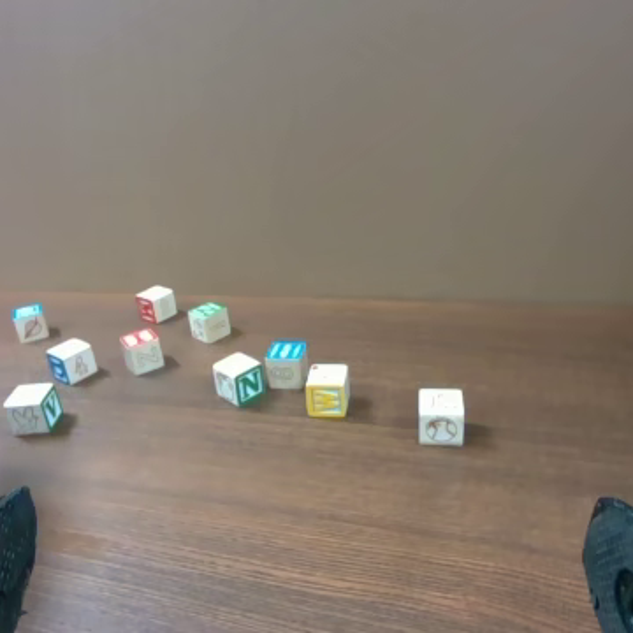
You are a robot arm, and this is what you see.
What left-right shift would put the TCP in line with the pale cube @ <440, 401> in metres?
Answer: right 0.088 meters
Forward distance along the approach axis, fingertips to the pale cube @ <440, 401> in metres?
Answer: 0.266 meters
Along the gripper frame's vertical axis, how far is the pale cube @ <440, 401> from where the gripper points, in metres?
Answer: down 0.149 meters
